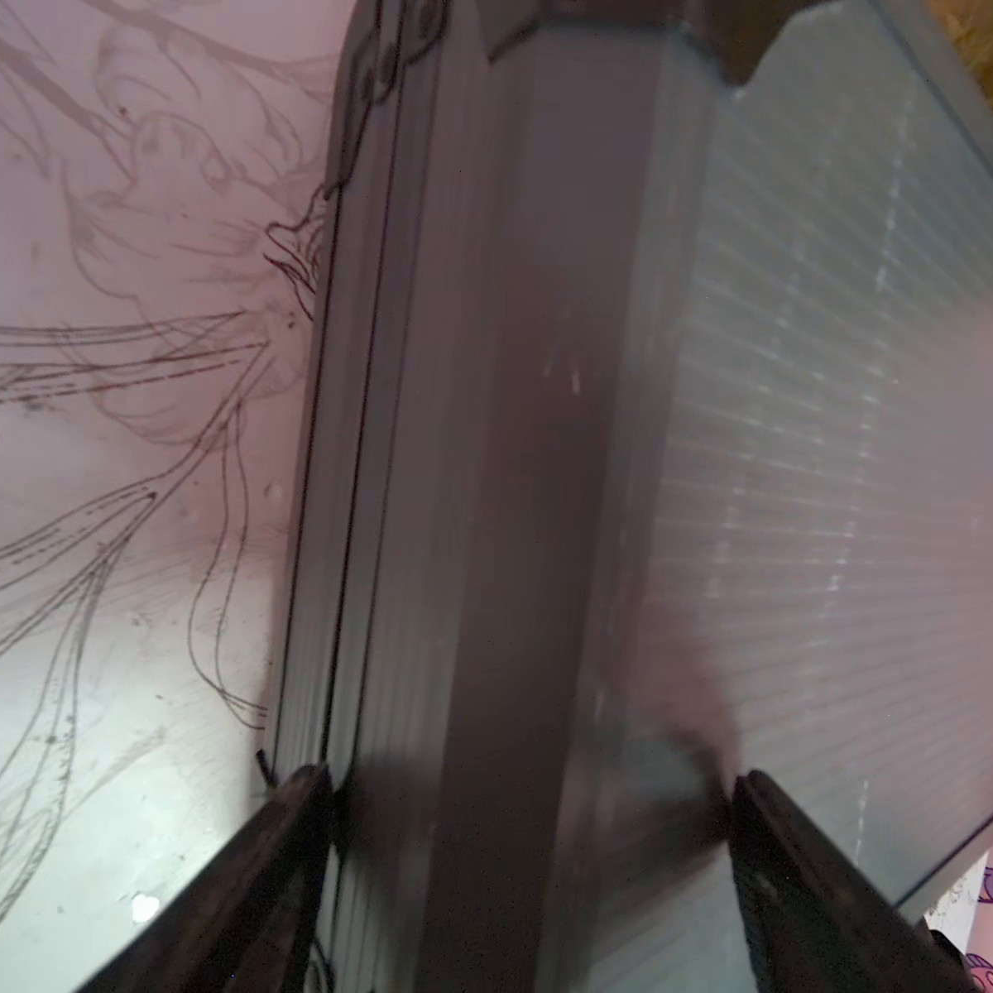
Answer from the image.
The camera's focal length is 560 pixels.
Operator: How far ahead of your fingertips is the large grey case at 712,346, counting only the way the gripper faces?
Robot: Approx. 13 mm.
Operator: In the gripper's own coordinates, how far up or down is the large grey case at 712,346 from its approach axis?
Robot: It's 70 mm up.
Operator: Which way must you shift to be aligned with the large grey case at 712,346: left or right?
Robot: Right, as far as I can tell.
